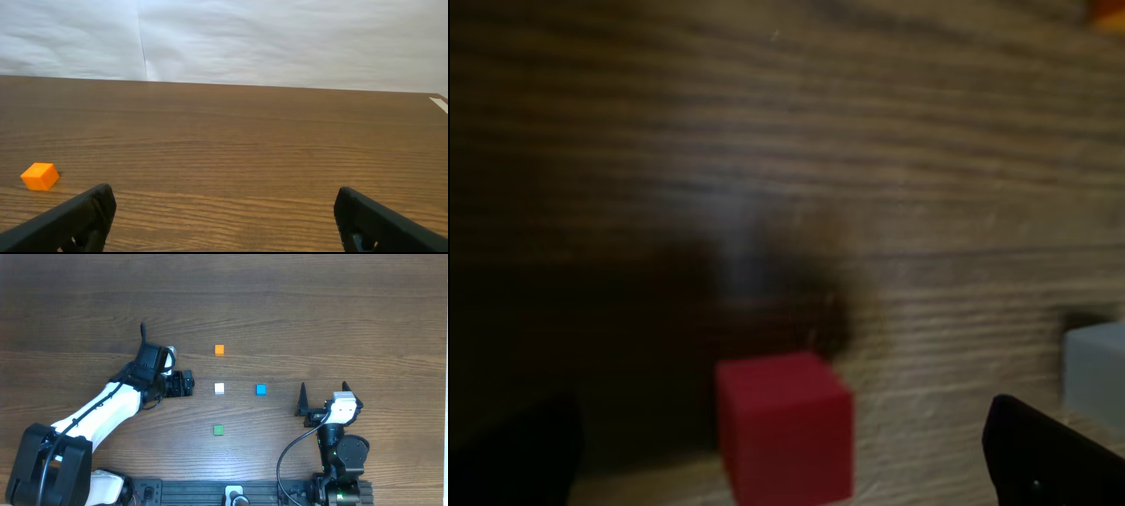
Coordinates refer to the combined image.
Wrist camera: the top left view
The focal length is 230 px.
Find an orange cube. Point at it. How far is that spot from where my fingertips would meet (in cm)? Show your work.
Where the fingertips would meet: pixel (224, 198), depth ≈ 9.9 cm
Orange cube: pixel (39, 175), depth ≈ 29.8 cm
Ahead = object depth - fingertip depth = 29.8 - 9.9 = 19.9 cm
Right of the fingertips ≈ -24.1 cm
Down from the fingertips ≈ 3.2 cm
Distance = sqrt(ahead^2 + right^2 + down^2) = sqrt(19.9^2 + (-24.1)^2 + 3.2^2) = 31.4 cm
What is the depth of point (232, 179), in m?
0.34
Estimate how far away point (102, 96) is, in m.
0.55
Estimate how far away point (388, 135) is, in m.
0.44
